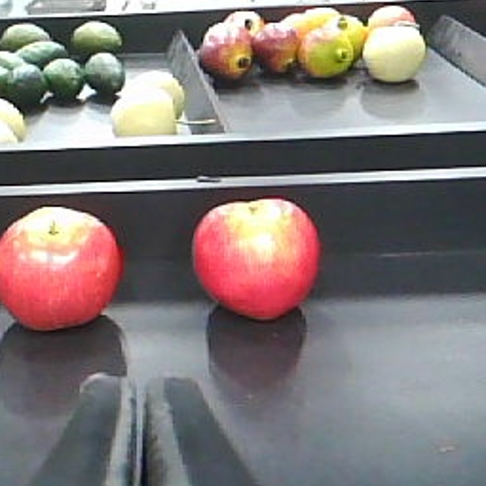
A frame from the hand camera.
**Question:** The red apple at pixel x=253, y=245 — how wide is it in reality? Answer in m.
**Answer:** ~0.095 meters

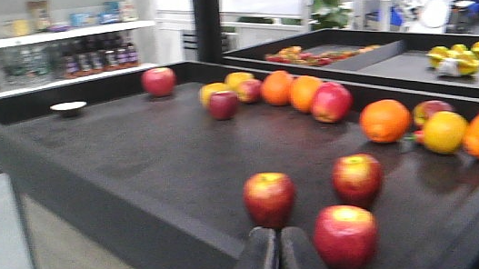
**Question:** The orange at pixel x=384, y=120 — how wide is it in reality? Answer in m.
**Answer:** ~0.103 meters

